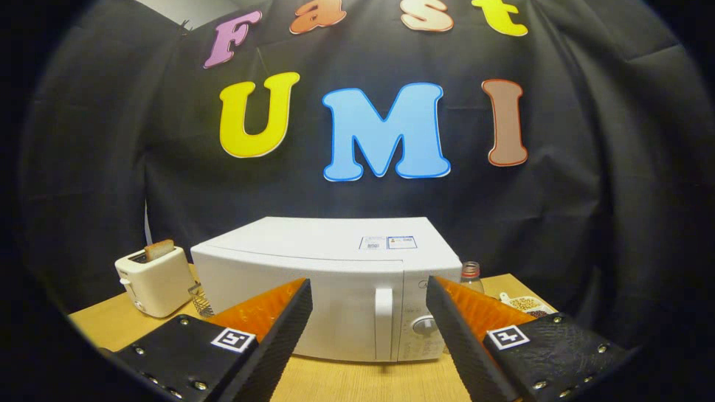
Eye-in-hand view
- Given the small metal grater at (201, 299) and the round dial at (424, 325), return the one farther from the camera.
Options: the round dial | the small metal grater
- the small metal grater
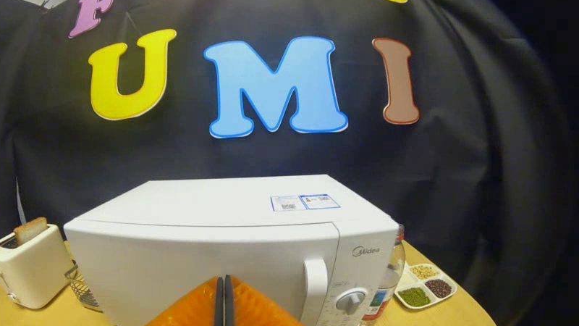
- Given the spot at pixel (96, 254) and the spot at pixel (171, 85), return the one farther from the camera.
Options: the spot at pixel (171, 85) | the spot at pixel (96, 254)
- the spot at pixel (171, 85)
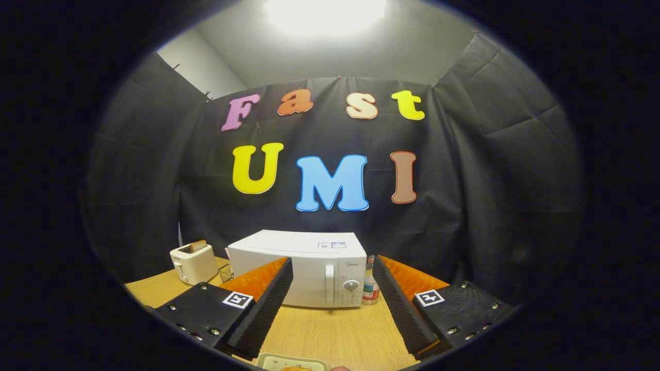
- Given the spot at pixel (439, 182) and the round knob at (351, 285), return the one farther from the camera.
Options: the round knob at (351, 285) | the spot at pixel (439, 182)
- the spot at pixel (439, 182)
